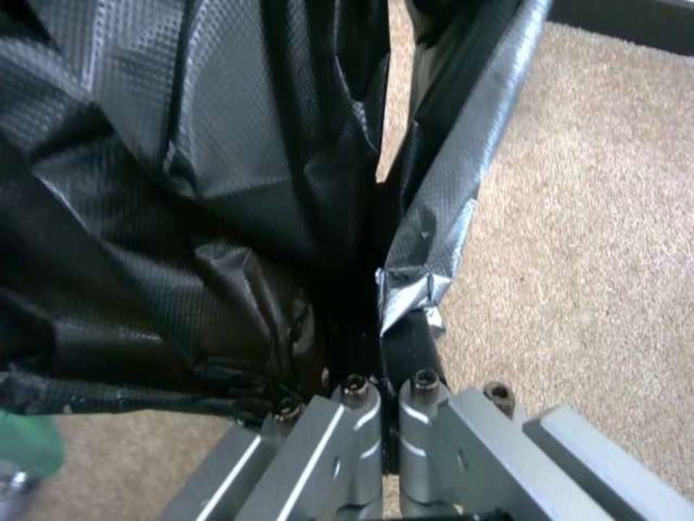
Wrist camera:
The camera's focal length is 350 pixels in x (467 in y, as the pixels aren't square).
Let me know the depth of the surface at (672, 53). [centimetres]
About 52.0 centimetres.
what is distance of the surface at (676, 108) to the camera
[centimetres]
About 48.2 centimetres.
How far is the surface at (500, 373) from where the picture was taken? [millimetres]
About 343 millimetres.
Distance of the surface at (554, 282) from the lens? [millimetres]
About 378 millimetres.
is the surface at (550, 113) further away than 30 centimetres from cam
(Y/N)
Y.
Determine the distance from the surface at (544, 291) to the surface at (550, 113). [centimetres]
About 19.5 centimetres.
